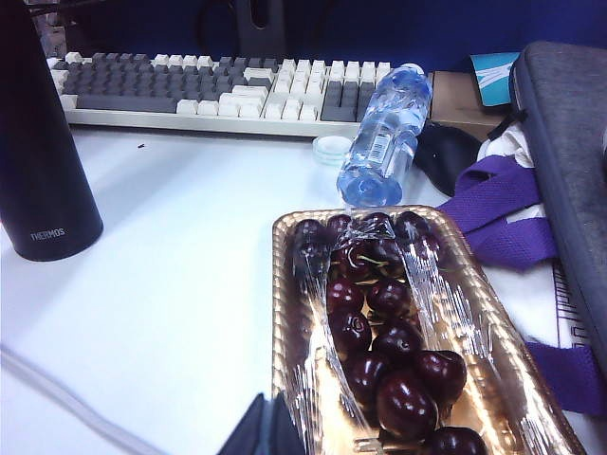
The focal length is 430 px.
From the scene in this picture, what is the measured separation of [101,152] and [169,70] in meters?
0.143

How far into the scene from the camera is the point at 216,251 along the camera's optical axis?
339mm

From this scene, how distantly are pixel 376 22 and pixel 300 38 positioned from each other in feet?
0.355

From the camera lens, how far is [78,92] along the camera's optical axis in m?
0.513

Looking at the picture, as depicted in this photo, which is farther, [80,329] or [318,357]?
[80,329]

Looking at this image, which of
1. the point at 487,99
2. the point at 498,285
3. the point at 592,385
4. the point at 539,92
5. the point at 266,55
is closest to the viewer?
the point at 592,385

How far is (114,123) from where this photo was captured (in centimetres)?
50.1

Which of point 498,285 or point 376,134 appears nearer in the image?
point 498,285

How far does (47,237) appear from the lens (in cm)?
32.1

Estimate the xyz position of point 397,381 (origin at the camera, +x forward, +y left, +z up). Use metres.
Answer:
(0.208, -0.043, -0.075)

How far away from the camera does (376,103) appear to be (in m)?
0.398

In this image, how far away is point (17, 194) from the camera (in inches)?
11.76

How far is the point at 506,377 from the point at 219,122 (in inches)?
14.90

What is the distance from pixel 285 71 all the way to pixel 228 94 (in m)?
0.084

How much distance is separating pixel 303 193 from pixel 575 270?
0.763 ft

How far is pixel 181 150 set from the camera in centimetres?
47.8

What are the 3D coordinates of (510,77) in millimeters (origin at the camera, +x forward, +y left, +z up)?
(402, -187, 138)

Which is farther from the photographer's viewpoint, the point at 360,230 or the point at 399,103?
the point at 399,103

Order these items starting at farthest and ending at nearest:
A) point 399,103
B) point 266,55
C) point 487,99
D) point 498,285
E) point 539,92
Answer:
point 266,55, point 487,99, point 399,103, point 539,92, point 498,285

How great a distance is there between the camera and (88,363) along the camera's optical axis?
0.845 ft

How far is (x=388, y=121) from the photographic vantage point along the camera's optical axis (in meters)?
0.372

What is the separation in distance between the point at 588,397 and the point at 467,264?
10.1cm

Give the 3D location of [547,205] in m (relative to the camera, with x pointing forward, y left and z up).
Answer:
(0.283, -0.156, 0.014)
